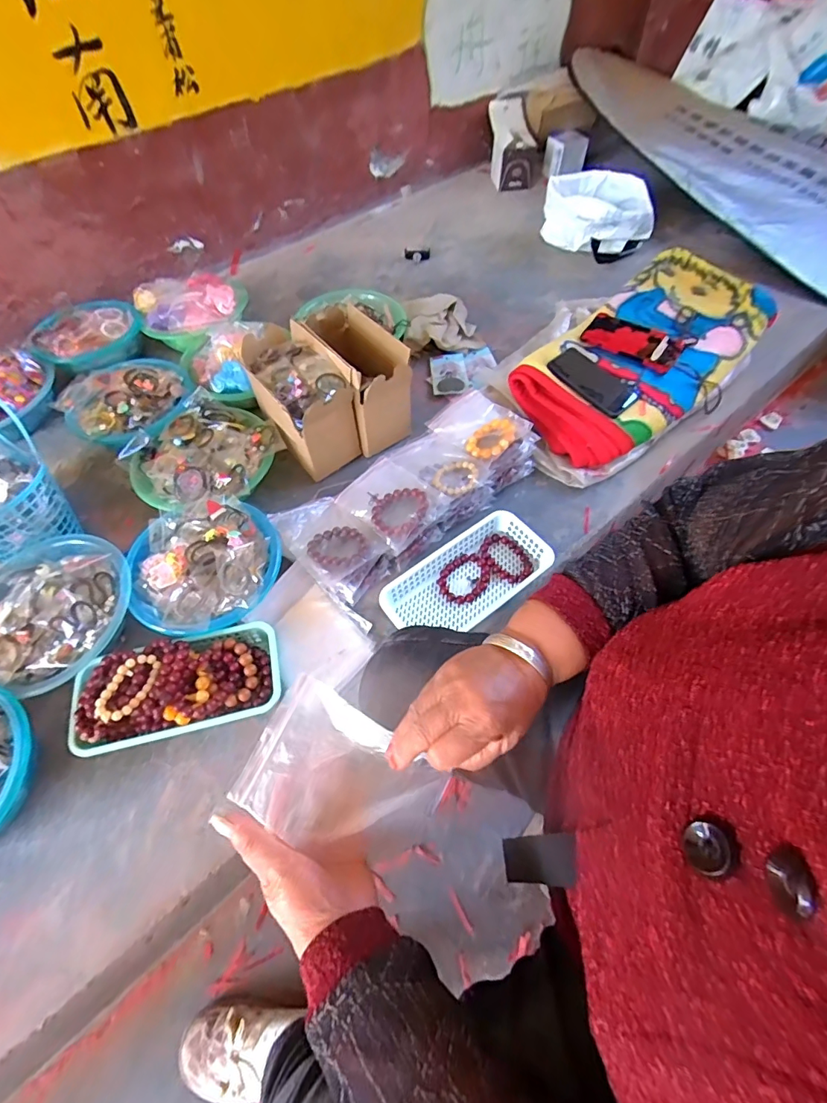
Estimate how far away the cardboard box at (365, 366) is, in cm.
87.5
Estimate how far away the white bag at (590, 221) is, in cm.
122.3
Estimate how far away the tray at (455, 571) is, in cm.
74.1
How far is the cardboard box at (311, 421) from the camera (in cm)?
84.9
